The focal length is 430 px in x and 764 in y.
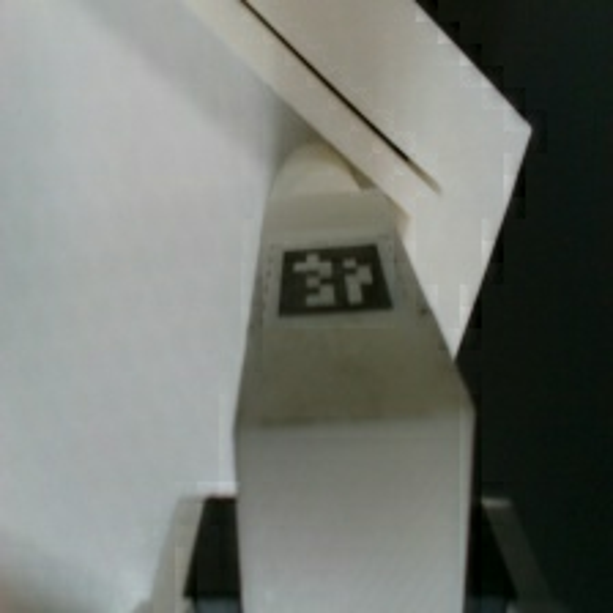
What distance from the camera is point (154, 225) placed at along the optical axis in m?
0.145

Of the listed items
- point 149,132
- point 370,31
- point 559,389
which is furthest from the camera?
point 559,389

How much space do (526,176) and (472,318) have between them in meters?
0.036

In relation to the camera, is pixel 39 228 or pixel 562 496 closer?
pixel 39 228

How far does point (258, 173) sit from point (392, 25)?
5.2 centimetres

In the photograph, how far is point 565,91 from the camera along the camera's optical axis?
0.157 meters

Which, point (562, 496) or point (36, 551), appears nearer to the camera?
point (36, 551)

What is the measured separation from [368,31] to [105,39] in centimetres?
8.0

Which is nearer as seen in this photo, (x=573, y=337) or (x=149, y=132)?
(x=149, y=132)

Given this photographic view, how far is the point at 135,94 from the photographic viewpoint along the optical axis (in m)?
0.136

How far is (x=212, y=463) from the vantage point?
165 mm

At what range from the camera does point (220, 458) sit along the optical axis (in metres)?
0.165

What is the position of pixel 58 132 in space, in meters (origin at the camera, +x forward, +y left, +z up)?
(0.135, 0.079, 0.030)

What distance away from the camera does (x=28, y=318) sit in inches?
5.72

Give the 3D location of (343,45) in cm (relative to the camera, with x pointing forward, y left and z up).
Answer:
(11.6, -0.9, 3.9)

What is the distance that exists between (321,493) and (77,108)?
0.114 metres

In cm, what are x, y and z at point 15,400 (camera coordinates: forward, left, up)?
(15.0, 10.2, -1.9)

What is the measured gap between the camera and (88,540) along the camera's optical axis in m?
0.164

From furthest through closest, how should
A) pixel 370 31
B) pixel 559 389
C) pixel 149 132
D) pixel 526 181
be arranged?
pixel 559 389 > pixel 526 181 > pixel 149 132 > pixel 370 31

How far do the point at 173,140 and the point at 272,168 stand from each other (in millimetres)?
32

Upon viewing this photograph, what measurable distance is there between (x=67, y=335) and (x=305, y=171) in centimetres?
8.8

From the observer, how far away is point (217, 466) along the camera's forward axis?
6.49 inches

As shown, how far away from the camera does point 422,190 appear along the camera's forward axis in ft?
0.419
